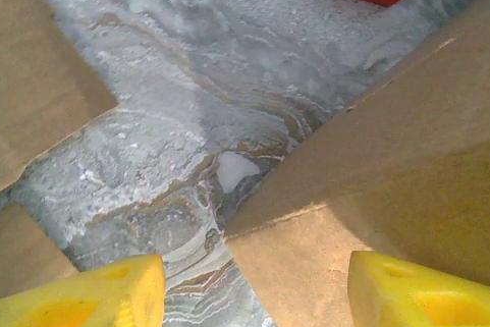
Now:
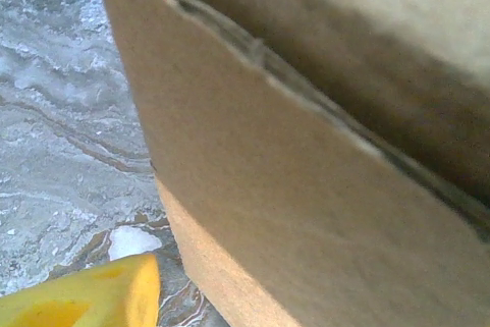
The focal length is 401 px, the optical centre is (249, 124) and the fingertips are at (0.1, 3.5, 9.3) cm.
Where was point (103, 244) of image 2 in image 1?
[212, 166]
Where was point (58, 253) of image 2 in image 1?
[175, 168]
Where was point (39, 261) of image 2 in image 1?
[159, 174]
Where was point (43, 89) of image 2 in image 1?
[155, 16]
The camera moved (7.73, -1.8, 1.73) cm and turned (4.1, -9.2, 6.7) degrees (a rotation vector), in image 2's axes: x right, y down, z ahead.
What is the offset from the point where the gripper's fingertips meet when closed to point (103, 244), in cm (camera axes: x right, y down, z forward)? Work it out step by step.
Match in image 1: (212, 166)
Lens distortion: small
With the camera's turn undone = (212, 166) rotated by (-4.1, 9.2, -6.7) degrees = (283, 196)
Disparity in x = 283 - 103 = 180 px
Pixels from centre = 283 - 249 = 34 px
Depth = (focal length * move right - pixels from centre * move ahead) / disparity = (401 * 7.73 - 34 * 1.73) / 180 = (3099.73 - 58.82) / 180 = 3040.91 / 180 = 16.9 cm
Right of the camera = (x - centre x) * depth / focal length = (103 - 249) * 16.9 / 401 = -6.2 cm
Down from the camera = (y - centre y) * depth / focal length = (244 - 124) * 16.9 / 401 = 5.1 cm
Offset = (right, down, depth) - fingertips = (-6.2, 5.1, 16.9) - (0.1, 3.5, 9.3) = (-6.3, 1.6, 7.6) cm
Between the fingers? no
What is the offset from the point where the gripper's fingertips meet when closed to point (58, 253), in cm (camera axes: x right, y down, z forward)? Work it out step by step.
Match in image 1: (175, 168)
Lens distortion: small
With the camera's turn undone = (175, 168) rotated by (-4.1, 9.2, -6.7) degrees = (247, 201)
Disparity in x = 247 - 58 = 189 px
Pixels from centre = 247 - 249 = -2 px
Depth = (focal length * move right - pixels from centre * move ahead) / disparity = (401 * 7.73 - (-2) * 1.73) / 189 = (3099.73 - (-3.46)) / 189 = 3103.19 / 189 = 16.4 cm
Right of the camera = (x - centre x) * depth / focal length = (58 - 249) * 16.4 / 401 = -7.8 cm
Down from the camera = (y - centre y) * depth / focal length = (253 - 124) * 16.4 / 401 = 5.3 cm
Offset = (right, down, depth) - fingertips = (-7.8, 5.3, 16.4) - (0.1, 3.5, 9.3) = (-7.9, 1.8, 7.1) cm
Between the fingers? no
